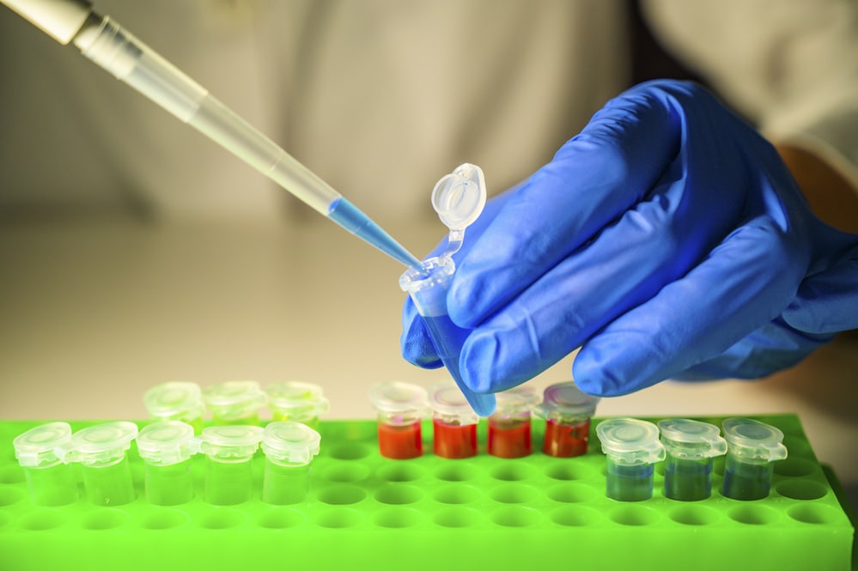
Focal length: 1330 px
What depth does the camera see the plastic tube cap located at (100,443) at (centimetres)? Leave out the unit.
30.0
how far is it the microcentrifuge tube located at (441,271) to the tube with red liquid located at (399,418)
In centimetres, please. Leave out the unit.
4.7
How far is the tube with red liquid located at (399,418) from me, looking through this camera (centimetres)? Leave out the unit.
32.7
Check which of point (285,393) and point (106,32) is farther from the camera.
point (285,393)
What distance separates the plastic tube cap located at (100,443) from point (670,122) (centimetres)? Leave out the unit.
15.8
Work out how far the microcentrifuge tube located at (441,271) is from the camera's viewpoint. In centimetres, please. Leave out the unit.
29.8
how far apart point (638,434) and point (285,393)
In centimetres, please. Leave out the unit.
9.0
